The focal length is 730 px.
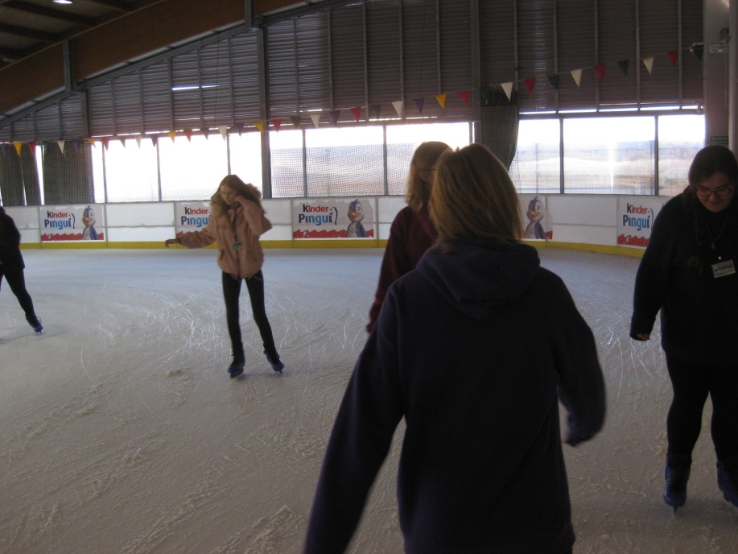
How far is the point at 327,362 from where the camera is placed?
5.06 meters

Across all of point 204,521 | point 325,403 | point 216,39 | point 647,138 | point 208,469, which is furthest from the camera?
point 216,39

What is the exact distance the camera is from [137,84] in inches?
670

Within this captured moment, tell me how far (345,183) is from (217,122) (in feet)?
10.6

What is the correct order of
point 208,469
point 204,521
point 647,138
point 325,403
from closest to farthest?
point 204,521 < point 208,469 < point 325,403 < point 647,138

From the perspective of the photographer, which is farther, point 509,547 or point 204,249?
point 204,249

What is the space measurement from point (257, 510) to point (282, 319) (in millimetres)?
3954

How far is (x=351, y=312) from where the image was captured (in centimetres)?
689

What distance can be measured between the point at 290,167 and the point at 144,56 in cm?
445

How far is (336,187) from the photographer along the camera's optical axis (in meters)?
15.9

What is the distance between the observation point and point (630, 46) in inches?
519

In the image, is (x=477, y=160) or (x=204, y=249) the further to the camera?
(x=204, y=249)

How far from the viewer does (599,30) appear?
13.3 meters

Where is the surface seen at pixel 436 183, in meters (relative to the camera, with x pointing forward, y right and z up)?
(1.32, 0.12, 0.17)

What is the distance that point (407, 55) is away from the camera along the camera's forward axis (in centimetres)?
1471

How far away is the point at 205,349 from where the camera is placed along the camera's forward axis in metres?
5.59

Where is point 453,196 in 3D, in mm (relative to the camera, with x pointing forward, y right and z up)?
(1273, 149, 141)

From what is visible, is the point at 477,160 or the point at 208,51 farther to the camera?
the point at 208,51

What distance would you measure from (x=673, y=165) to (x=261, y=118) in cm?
848

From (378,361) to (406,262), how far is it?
1.39 metres

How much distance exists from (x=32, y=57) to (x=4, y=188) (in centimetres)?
330

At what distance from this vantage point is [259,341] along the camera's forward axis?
5.80m

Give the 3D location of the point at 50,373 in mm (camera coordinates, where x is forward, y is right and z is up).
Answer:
(5009, -2175, -656)
